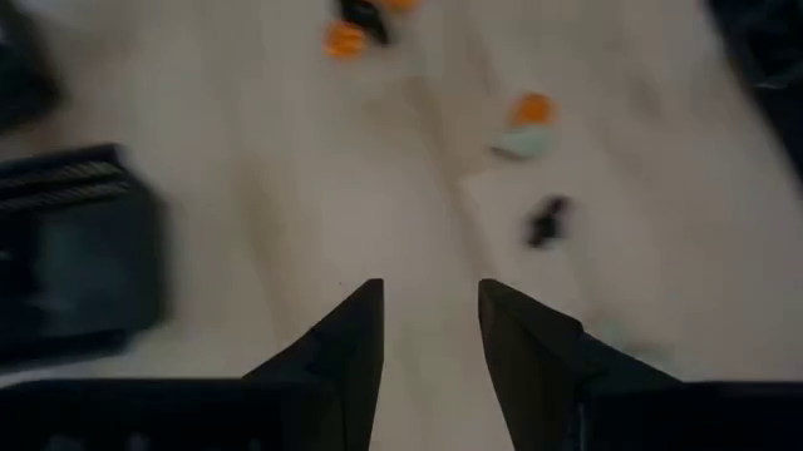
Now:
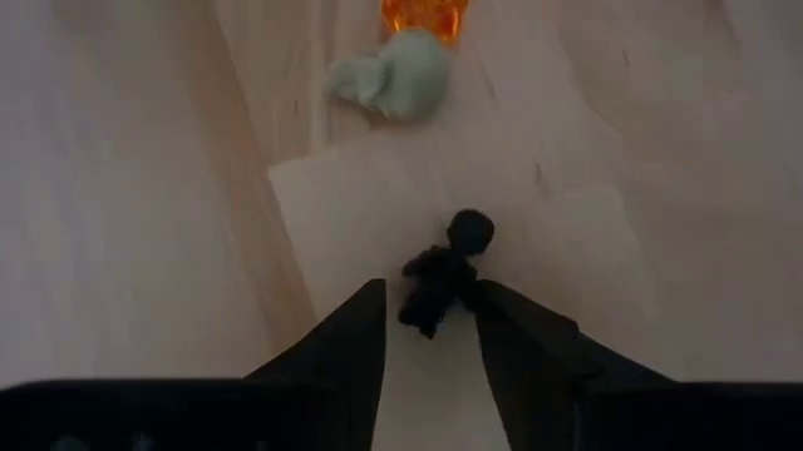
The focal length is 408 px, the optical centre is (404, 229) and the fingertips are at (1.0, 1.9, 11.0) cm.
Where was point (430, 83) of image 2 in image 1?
[540, 143]
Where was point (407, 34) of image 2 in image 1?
[528, 123]
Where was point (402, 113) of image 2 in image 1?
[524, 156]
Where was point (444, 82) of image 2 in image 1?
[544, 142]
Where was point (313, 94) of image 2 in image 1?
[482, 147]
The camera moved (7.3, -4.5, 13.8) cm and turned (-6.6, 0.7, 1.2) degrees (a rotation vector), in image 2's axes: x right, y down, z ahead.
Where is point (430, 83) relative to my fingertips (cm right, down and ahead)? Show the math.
Match in image 1: (540, 143)
Lens distortion: small
Without the rotation = (540, 143) rotated by (6.6, -0.7, -1.2) degrees = (536, 90)
Shift in x = 536 - 430 = 106 px
Pixels from centre = 536 - 404 = 132 px
Depth = (focal length * move right - pixels from centre * move ahead) / shift = (408 * 7.3 - 132 * 13.8) / 106 = (2978.4 - 1821.6) / 106 = 1156.8 / 106 = 10.9 cm
Right of the camera = (x - centre x) * depth / focal length = (430 - 404) * 10.9 / 408 = 0.7 cm
Down from the camera = (y - centre y) * depth / focal length = (83 - 229) * 10.9 / 408 = -3.9 cm
Offset = (right, down, depth) - fingertips = (0.7, -3.9, 10.9) - (1.0, 1.9, 11.0) = (-0.3, -5.8, -0.1) cm
Between the fingers? no
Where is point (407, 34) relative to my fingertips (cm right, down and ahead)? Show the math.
Match in image 1: (528, 123)
Lens distortion: small
Without the rotation = (528, 123) rotated by (6.6, -0.7, -1.2) degrees = (524, 69)
Shift in x = 524 - 407 = 117 px
Pixels from centre = 524 - 404 = 120 px
Depth = (focal length * move right - pixels from centre * move ahead) / shift = (408 * 7.3 - 120 * 13.8) / 117 = (2978.4 - 1656) / 117 = 1322.4 / 117 = 11.3 cm
Right of the camera = (x - centre x) * depth / focal length = (407 - 404) * 11.3 / 408 = 0.1 cm
Down from the camera = (y - centre y) * depth / focal length = (34 - 229) * 11.3 / 408 = -5.4 cm
Offset = (right, down, depth) - fingertips = (0.1, -5.4, 11.3) - (1.0, 1.9, 11.0) = (-0.9, -7.3, 0.3) cm
Between the fingers? no
